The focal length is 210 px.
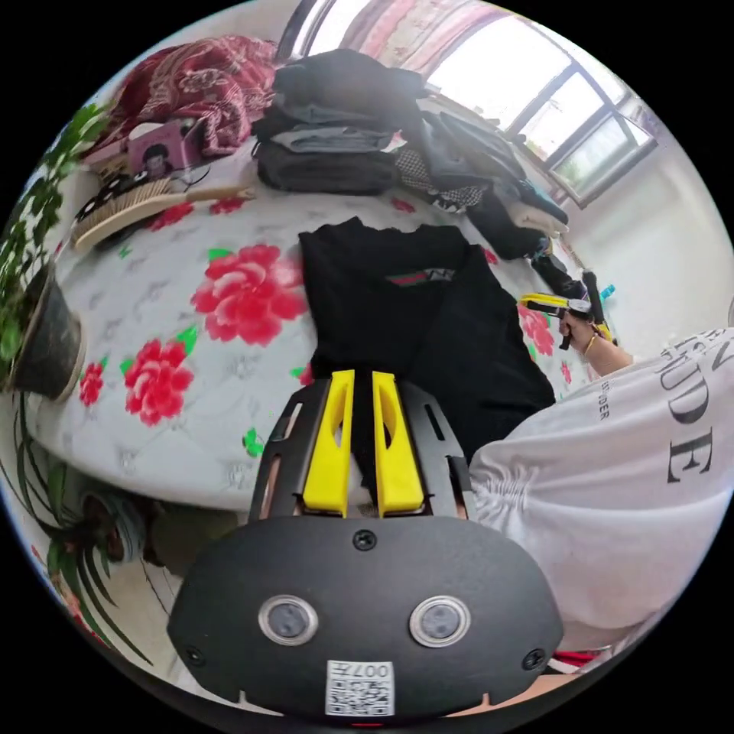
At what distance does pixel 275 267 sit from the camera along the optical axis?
0.348 meters

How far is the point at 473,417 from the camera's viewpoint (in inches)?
14.56

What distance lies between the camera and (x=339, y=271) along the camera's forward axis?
0.366m

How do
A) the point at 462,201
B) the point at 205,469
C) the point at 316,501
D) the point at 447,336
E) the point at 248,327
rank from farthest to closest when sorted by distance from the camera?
the point at 462,201, the point at 447,336, the point at 248,327, the point at 205,469, the point at 316,501

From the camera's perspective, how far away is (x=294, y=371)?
1.021 feet

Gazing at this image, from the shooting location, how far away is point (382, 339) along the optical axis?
35.4 cm

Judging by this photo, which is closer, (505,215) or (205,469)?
(205,469)

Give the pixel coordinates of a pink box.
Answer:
(160, 149)

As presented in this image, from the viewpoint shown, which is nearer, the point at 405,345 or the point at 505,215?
the point at 405,345

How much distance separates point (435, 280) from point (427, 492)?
478 millimetres

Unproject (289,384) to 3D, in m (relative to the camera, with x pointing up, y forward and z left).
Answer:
(-0.017, 0.301, 0.117)

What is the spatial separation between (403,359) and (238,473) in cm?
30.5

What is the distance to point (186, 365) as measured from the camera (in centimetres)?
25.7

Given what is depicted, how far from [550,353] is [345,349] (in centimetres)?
70.2

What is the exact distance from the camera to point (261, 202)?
387mm

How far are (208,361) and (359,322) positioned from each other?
0.250 m

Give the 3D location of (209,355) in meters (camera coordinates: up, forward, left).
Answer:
(0.027, 0.275, 0.245)

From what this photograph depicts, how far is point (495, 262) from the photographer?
621 millimetres
